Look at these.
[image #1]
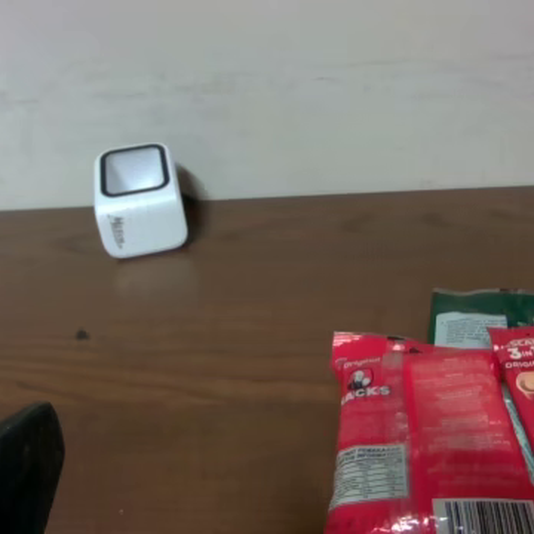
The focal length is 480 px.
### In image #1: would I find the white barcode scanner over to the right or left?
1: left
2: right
1: left

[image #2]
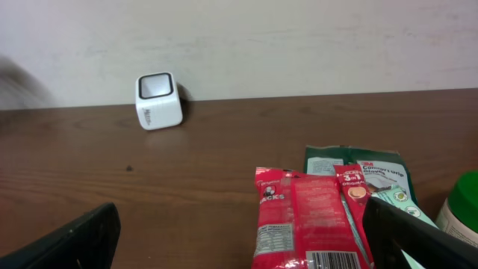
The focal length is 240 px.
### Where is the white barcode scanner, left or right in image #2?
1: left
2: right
1: left

